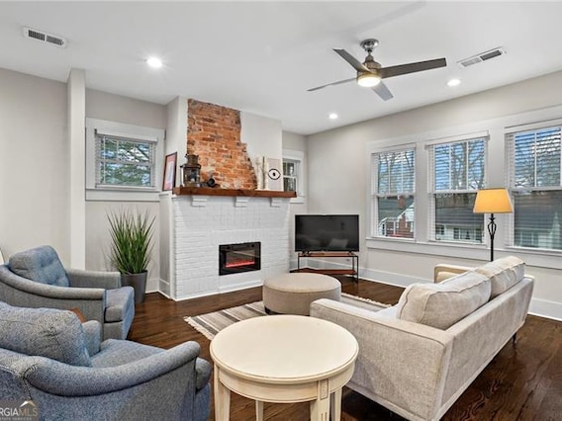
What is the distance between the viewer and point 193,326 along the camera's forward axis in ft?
11.2

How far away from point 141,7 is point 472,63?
3.24 metres

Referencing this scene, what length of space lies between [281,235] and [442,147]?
288cm

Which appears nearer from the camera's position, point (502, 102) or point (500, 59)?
point (500, 59)

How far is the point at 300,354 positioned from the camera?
4.74ft

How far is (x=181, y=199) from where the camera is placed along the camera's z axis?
14.7ft

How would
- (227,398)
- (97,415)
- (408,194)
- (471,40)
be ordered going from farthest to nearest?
(408,194)
(471,40)
(227,398)
(97,415)

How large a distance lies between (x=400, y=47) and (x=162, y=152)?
3556 millimetres

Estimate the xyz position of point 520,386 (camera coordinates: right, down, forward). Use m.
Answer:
(1.71, 1.26, 2.22)

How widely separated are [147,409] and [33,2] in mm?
2991

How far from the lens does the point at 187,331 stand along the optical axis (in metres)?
3.29

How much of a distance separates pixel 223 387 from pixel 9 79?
14.3 ft

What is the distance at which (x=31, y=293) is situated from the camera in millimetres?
2360

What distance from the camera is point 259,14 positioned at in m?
2.59

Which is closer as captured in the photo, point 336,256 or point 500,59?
point 500,59

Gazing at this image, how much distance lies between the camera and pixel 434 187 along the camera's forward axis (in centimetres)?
475

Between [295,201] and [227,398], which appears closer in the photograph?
[227,398]

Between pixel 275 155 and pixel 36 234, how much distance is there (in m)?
3.50

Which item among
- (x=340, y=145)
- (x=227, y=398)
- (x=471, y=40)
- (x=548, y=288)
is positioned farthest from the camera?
(x=340, y=145)

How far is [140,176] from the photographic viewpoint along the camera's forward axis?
4.80m

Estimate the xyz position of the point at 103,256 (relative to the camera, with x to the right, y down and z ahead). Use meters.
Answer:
(-2.38, 0.62, 4.42)

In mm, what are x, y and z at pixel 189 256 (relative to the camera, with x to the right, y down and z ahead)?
(-1264, 639, 4517)

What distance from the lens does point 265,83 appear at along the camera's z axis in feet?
13.3
